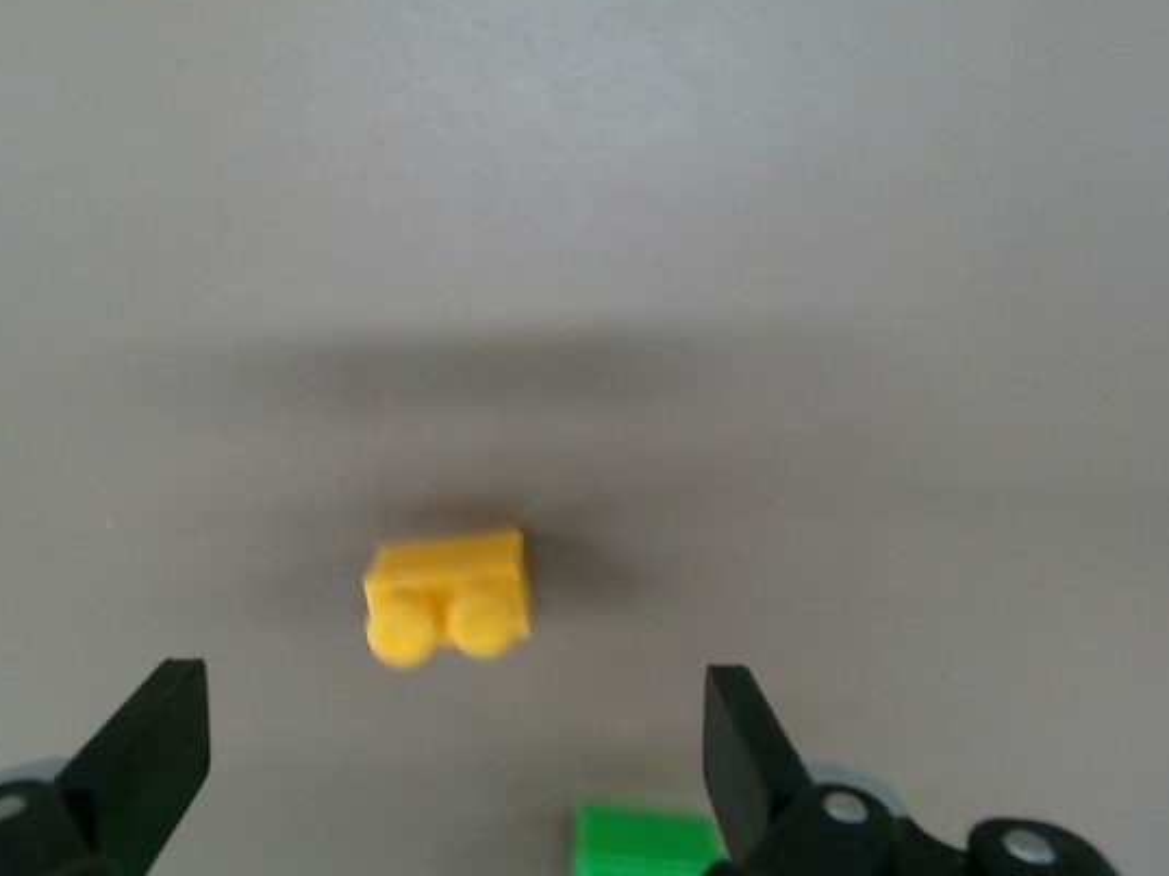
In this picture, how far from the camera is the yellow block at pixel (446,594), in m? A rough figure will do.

0.34

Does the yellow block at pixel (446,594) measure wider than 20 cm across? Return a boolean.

False

